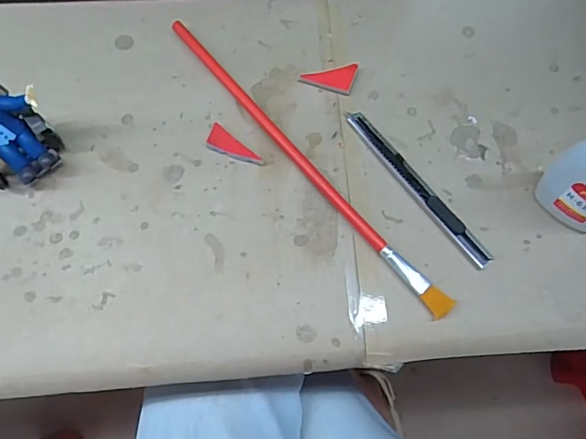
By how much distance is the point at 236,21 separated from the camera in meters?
0.348

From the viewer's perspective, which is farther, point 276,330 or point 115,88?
point 115,88

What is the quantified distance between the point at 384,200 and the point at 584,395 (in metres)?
0.779

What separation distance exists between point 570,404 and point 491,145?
29.71 inches

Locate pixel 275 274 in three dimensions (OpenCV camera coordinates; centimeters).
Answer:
(-1.1, 3.2, 28.5)

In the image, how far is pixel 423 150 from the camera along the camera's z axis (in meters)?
0.313

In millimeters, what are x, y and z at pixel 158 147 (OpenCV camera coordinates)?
(-88, -47, 318)

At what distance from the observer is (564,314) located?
0.274 meters

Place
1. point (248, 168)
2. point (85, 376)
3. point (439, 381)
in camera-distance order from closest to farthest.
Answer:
point (85, 376) → point (248, 168) → point (439, 381)

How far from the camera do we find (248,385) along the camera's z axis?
36.8 cm

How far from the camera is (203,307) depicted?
28.0 cm

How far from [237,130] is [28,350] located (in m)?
0.181

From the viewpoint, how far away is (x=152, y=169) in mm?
312

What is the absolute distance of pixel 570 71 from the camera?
33.0 cm

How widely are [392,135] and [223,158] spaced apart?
111 mm

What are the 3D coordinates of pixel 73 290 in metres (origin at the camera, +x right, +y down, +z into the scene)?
(-0.130, 0.042, 0.287)

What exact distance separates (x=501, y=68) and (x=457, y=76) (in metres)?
0.031

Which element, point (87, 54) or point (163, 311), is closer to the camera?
point (163, 311)

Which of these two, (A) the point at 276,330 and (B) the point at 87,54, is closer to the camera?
(A) the point at 276,330

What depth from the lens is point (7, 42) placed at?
34.9 cm

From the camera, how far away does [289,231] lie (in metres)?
0.295

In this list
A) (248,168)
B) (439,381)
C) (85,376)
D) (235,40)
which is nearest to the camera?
(85,376)

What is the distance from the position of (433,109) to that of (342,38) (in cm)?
8.1
